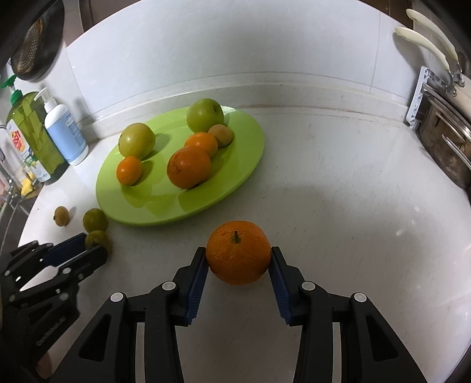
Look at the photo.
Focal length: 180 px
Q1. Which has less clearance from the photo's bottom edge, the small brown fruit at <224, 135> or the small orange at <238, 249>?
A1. The small orange

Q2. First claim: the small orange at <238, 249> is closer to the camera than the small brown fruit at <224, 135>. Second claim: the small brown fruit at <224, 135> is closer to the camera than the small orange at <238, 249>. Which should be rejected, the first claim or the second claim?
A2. The second claim

